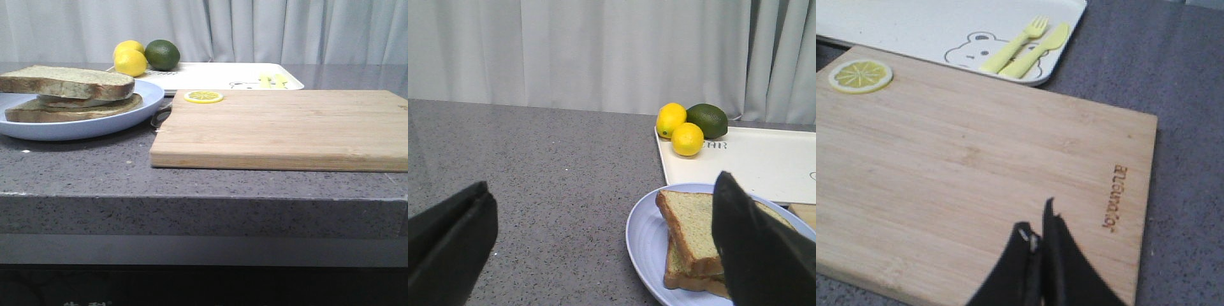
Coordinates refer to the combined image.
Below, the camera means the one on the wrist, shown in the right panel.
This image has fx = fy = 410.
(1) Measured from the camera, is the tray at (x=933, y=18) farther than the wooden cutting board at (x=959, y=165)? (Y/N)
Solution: Y.
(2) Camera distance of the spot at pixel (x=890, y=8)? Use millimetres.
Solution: 560 mm.
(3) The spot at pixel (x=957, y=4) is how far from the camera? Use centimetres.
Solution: 58.7 cm.
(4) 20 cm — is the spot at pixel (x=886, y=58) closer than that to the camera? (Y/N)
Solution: N.
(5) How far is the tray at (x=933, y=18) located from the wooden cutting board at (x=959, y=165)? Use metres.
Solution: 0.297 m.
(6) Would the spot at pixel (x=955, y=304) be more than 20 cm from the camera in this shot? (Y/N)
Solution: Y.
